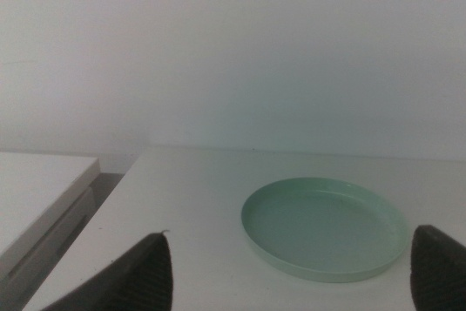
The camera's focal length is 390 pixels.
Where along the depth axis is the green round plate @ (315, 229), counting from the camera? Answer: 464mm
